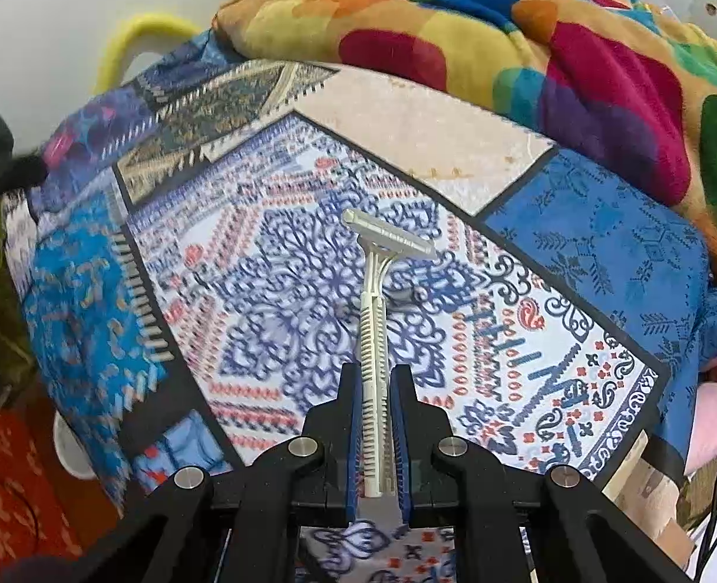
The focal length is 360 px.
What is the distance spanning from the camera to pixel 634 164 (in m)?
0.210

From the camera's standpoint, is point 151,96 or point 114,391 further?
point 151,96

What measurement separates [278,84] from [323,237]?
243mm

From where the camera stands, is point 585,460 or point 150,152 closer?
point 585,460

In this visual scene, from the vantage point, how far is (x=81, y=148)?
1.088ft

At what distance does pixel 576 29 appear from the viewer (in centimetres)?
22.7

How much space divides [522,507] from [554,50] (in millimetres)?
361

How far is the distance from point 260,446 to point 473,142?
0.228 metres

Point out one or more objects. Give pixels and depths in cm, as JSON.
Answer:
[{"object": "pale disposable plastic razor", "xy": [377, 286], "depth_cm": 14.4}]

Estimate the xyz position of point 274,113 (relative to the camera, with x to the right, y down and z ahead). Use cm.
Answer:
(-7.7, -16.2, 29.8)

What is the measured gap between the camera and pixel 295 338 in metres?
0.176

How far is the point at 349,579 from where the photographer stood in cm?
11.3

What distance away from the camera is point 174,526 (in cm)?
4.9

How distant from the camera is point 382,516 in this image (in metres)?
0.127

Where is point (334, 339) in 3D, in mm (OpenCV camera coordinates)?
(-12, 23, 172)

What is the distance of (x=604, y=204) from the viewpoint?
187 mm

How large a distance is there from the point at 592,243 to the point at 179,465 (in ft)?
0.815

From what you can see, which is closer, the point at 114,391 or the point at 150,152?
the point at 114,391
